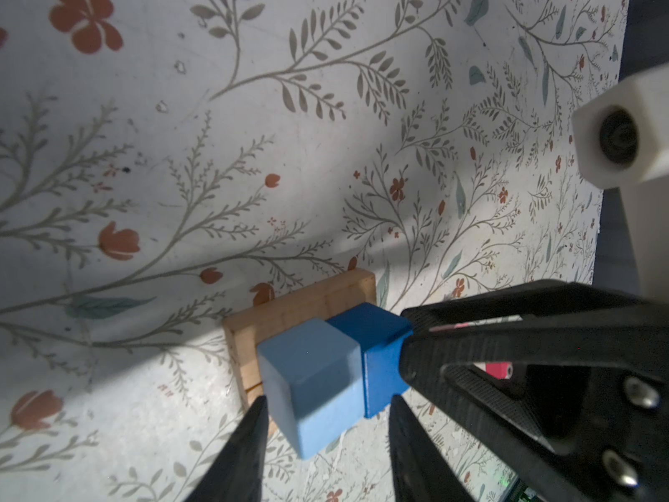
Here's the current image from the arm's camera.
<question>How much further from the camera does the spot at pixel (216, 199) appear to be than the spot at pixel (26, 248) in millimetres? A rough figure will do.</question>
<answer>30 mm.</answer>
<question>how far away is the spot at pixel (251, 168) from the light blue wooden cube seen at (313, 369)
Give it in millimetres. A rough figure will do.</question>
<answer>76 mm.</answer>
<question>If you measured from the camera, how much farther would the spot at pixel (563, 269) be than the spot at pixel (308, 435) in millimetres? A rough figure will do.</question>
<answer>294 mm.</answer>
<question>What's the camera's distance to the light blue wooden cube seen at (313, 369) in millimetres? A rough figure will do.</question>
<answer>94 mm.</answer>
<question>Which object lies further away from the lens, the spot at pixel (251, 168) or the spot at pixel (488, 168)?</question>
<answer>The spot at pixel (488, 168).</answer>
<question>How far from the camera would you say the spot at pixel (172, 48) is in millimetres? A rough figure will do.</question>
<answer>92 mm.</answer>
